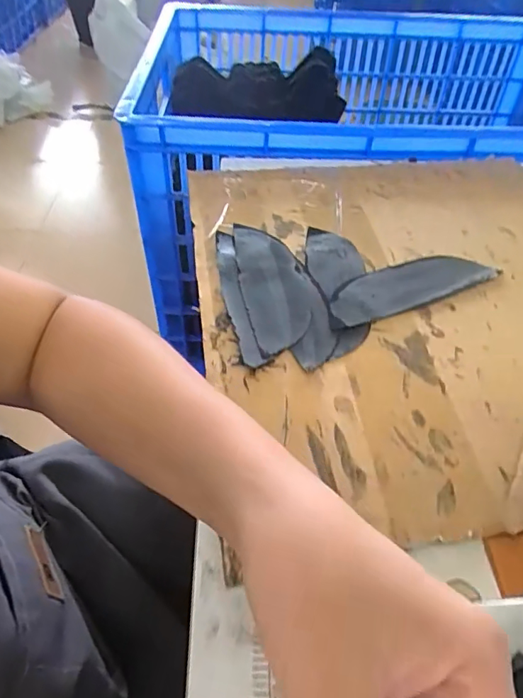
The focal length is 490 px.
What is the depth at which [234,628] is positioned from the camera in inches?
8.93

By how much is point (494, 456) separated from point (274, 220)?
0.271 metres

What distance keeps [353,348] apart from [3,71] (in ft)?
8.047

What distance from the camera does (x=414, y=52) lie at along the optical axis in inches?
38.13

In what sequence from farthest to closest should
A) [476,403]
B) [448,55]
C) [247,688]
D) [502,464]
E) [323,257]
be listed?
[448,55] > [323,257] > [476,403] > [502,464] > [247,688]

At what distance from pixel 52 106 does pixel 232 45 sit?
5.851 ft

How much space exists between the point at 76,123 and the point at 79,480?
2.314m

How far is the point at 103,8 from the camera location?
218.9 cm

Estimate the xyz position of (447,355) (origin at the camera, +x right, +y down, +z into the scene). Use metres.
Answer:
(0.128, 0.005, 0.339)

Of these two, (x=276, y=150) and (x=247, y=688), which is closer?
(x=247, y=688)

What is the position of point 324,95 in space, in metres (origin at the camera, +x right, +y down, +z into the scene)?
(0.102, -0.413, 0.803)

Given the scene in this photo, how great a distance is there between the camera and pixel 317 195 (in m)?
0.463

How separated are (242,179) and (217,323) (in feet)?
0.620

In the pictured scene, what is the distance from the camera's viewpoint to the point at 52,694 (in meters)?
0.297

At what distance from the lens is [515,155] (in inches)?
21.71

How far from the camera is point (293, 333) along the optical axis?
344mm

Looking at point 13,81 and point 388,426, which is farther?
point 13,81

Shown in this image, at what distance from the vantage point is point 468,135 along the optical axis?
526 mm

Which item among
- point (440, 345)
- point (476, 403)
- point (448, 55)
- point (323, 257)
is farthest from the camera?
point (448, 55)

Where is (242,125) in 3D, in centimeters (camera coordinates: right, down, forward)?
(-1.9, -22.9, 50.7)

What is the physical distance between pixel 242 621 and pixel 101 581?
0.735ft

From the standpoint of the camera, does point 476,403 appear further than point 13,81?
No

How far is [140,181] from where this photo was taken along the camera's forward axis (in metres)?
0.578
